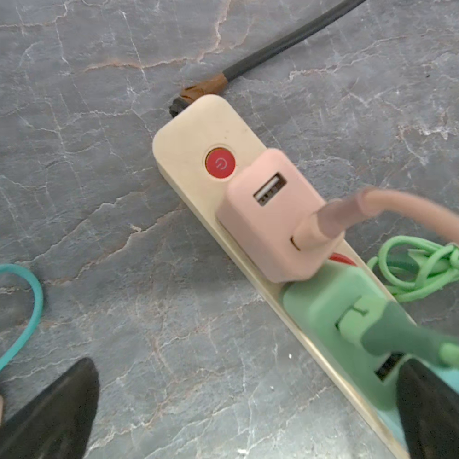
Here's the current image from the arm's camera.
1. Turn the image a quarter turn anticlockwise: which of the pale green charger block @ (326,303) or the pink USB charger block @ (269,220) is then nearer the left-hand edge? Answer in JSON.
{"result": "the pink USB charger block"}
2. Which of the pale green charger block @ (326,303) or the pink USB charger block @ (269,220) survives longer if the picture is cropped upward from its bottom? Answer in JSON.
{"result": "the pink USB charger block"}
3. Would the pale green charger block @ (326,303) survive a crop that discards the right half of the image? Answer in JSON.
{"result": "no"}
